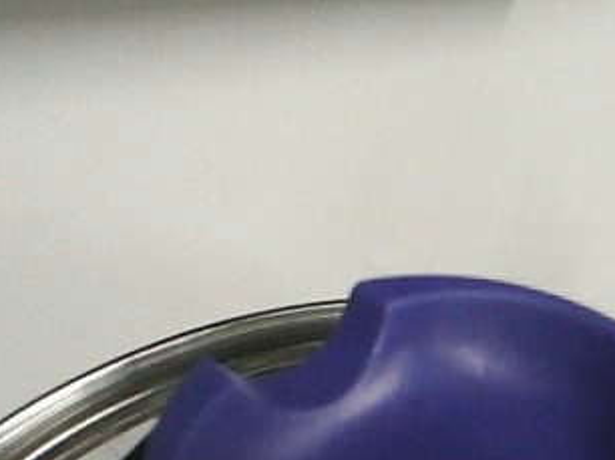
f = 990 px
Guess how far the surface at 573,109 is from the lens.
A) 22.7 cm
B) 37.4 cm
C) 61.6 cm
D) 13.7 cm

C

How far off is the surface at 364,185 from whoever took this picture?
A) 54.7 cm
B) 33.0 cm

A

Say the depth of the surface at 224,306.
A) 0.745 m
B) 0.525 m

B

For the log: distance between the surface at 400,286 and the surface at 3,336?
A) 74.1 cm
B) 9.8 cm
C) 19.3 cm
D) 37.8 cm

D

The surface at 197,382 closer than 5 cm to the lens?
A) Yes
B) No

B

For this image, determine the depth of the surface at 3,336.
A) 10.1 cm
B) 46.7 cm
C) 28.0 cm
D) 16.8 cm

B

